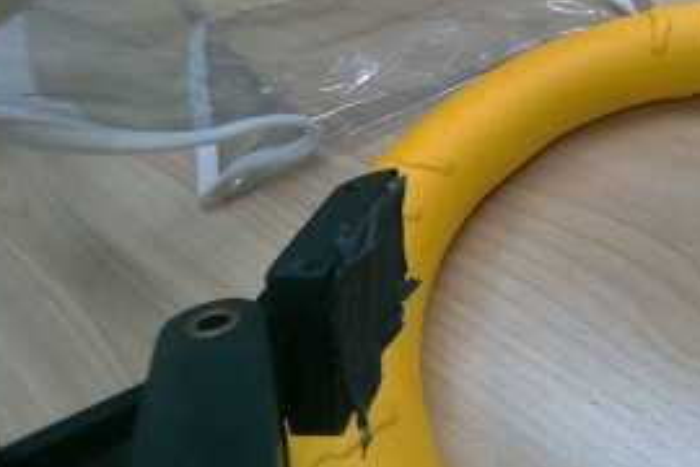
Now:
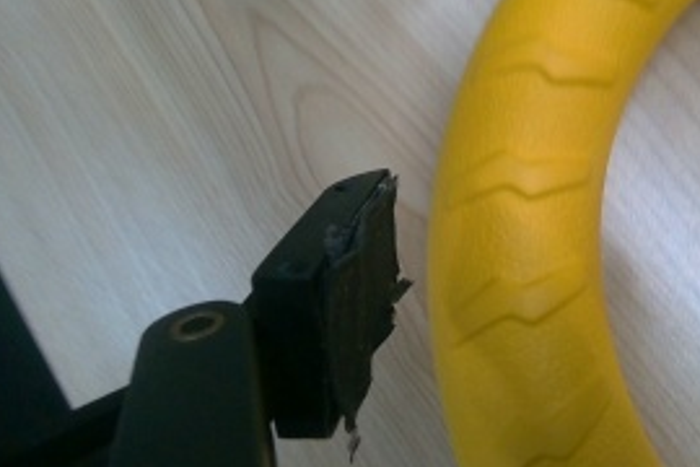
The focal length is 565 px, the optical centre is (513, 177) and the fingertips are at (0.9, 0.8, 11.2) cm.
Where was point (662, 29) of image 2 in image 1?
[454, 226]
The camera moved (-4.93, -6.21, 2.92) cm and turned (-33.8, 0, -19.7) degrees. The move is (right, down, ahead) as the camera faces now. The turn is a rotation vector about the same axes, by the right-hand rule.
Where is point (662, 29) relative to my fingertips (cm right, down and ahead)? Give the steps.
In image 1: (454, 226)
Lens distortion: small
Corrected for the turn = (454, 226) rotated by (33.8, 0, 19.7) degrees = (494, -155)
Disparity in y = -155 − 29 = -184 px
Pixels from centre = -155 − 177 = -332 px
Depth = (focal length × move down − pixels from centre × move ahead) ÷ disparity = (565 × (-6.21) − (-332) × 2.92) ÷ (-184) = (-3508.65 − (-969.44)) ÷ (-184) = -2539.21 ÷ (-184) = 13.8 cm
Right of the camera = (x − centre x) × depth ÷ focal length = (662 − 513) × 13.8 ÷ 565 = 3.6 cm
Down from the camera = (y − centre y) × depth ÷ focal length = (29 − 177) × 13.8 ÷ 565 = -3.6 cm
From the fingertips = (right, down, depth) − fingertips = (3.6, -3.6, 13.8) − (0.9, 0.8, 11.2) = (2.7, -4.4, 2.6) cm
Between the fingers? no
